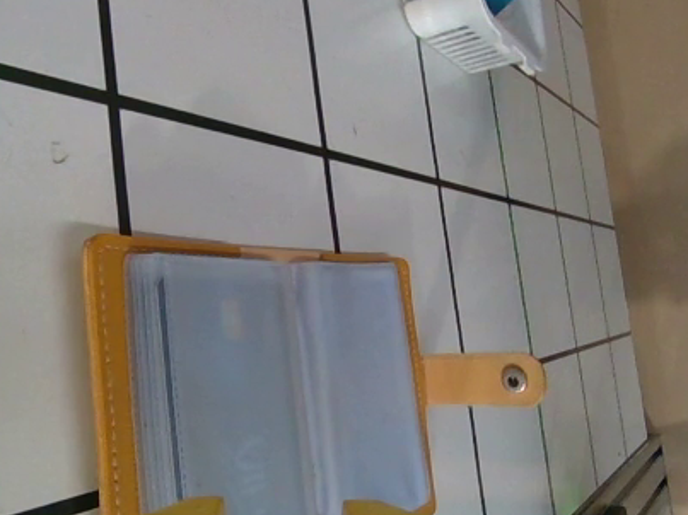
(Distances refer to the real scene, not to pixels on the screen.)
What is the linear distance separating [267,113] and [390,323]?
0.299 feet

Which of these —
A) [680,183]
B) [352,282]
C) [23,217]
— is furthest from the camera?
[680,183]

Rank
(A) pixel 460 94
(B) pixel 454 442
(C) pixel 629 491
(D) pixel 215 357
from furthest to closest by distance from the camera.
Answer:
(C) pixel 629 491, (A) pixel 460 94, (B) pixel 454 442, (D) pixel 215 357

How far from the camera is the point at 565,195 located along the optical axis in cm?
54.4

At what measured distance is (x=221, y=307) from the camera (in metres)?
0.18

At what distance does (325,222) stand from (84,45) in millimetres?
108

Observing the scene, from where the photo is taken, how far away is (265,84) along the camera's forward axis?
23.3 cm

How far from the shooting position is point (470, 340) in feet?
1.13

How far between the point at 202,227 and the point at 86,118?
0.05m

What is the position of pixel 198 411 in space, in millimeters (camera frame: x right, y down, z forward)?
(-36, 39, 166)

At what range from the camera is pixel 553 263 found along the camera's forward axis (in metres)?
0.48

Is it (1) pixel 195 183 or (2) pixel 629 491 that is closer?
(1) pixel 195 183

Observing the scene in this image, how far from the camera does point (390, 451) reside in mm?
245

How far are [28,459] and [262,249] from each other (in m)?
0.10

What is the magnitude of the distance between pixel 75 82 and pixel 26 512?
10.3cm

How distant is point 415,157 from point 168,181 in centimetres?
16.3

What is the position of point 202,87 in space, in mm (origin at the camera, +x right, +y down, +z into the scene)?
(-43, -52, 205)

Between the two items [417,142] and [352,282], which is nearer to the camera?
[352,282]

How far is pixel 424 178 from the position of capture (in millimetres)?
331

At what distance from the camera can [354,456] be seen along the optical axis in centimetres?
22.5

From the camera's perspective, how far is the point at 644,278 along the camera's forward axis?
710mm

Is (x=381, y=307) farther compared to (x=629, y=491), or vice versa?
(x=629, y=491)

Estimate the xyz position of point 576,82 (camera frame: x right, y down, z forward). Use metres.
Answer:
(0.206, -0.156, 0.634)
